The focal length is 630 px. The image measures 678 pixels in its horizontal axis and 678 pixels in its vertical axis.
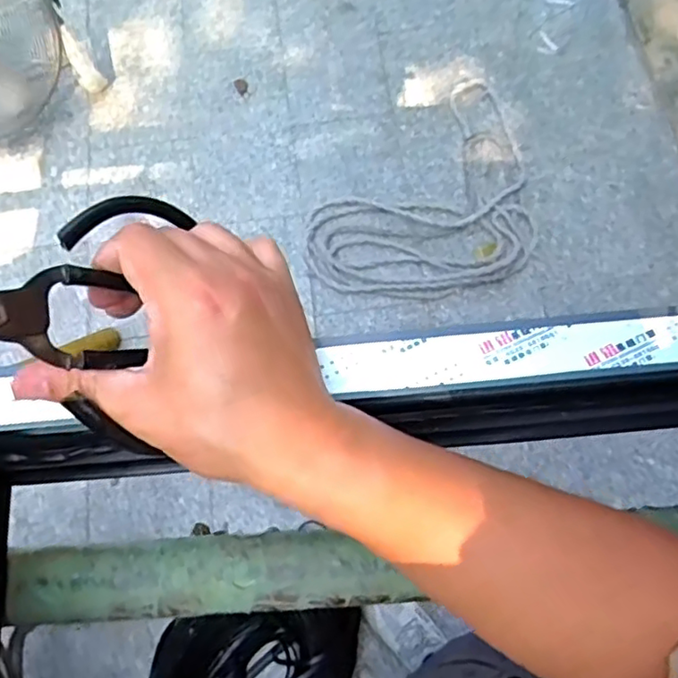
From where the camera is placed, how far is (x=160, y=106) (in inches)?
73.33

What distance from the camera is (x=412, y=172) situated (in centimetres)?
178.5

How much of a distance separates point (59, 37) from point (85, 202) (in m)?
0.452

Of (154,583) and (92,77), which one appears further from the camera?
(92,77)

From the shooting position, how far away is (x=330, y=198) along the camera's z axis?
5.808 feet

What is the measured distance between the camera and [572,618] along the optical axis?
0.309 meters

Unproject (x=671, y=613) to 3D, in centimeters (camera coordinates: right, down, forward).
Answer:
(15.7, 13.0, 29.6)

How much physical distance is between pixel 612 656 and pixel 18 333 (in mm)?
321

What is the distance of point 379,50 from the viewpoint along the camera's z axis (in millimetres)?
1964

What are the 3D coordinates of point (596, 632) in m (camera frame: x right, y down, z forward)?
(0.126, 0.144, 0.307)

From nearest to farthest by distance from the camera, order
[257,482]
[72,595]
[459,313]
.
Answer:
[257,482] < [72,595] < [459,313]

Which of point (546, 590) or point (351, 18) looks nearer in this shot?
point (546, 590)

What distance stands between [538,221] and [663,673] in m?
1.573

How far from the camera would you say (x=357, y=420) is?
329 millimetres

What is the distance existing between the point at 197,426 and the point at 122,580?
6.96 inches

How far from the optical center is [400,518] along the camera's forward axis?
1.004 ft

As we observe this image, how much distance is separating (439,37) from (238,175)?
808 mm

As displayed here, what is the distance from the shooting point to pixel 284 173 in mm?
1786

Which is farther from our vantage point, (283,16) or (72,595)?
(283,16)

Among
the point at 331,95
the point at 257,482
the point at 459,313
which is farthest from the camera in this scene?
the point at 331,95

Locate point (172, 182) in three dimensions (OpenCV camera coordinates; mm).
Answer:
(-485, -457, 1824)

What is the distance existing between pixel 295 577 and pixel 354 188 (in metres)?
1.495

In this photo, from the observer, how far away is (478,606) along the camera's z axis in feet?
1.063
